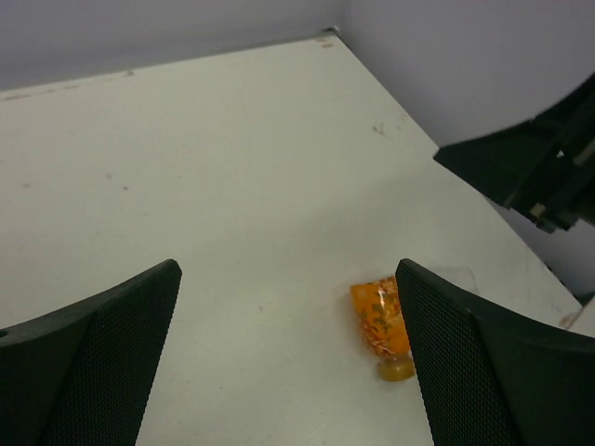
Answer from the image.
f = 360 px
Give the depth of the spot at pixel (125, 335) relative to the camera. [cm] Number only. 10.4
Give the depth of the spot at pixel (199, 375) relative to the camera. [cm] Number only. 38.0
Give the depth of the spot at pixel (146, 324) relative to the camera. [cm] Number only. 11.8
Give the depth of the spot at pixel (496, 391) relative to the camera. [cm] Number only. 8.2
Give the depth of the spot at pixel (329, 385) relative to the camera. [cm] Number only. 41.2
